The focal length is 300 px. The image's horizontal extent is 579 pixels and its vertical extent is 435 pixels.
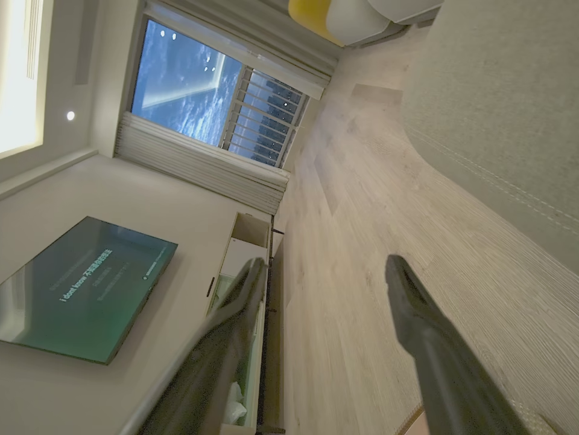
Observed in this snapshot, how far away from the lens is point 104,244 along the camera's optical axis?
2252 millimetres

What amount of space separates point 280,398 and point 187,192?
2692mm

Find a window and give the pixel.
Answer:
(190, 103)

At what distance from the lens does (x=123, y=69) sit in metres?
3.40

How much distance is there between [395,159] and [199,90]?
3189mm

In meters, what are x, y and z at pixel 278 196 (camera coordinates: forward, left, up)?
(3.871, 0.130, 0.258)

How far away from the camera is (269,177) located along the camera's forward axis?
3772 mm

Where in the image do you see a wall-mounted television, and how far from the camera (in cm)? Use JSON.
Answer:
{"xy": [70, 289], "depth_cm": 183.0}

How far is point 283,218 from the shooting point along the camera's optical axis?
10.505 feet

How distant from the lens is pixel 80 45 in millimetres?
3140

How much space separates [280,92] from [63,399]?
3.34m

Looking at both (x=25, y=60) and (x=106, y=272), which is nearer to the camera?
(x=106, y=272)

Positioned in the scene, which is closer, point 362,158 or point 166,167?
point 362,158

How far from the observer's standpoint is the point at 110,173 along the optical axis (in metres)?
3.43

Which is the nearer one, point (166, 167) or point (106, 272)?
point (106, 272)

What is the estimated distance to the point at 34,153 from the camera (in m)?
3.08

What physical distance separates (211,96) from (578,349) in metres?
3.93

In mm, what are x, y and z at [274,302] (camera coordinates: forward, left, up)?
(2357, 112, -665)

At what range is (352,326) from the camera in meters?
1.07
